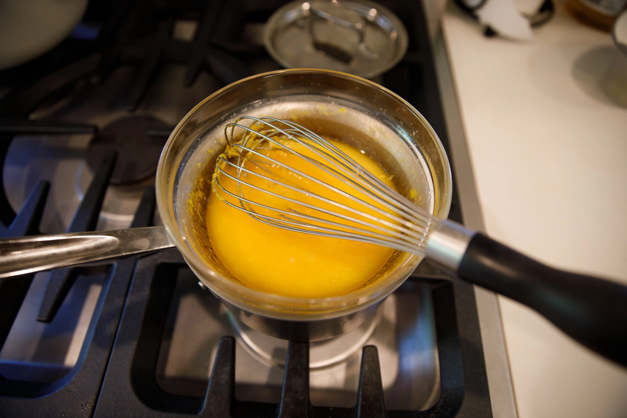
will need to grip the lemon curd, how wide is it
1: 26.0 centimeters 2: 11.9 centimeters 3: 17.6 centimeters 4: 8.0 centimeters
2: 11.9 centimeters
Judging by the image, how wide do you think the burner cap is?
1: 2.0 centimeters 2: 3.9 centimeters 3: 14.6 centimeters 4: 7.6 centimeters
4: 7.6 centimeters
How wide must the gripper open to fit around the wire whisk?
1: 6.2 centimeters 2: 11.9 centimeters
1: 6.2 centimeters
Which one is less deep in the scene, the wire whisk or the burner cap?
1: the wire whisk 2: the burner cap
1: the wire whisk
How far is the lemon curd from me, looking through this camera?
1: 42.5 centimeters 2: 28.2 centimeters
2: 28.2 centimeters
